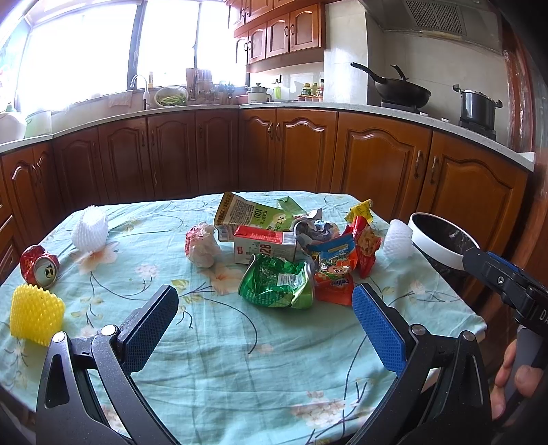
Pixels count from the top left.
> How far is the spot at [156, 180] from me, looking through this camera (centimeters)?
135.1
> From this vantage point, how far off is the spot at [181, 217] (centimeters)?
42.2
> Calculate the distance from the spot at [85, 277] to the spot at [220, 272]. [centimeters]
22.6
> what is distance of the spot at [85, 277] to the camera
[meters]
0.236
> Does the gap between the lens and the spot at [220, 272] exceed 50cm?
nope
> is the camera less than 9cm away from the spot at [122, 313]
nope
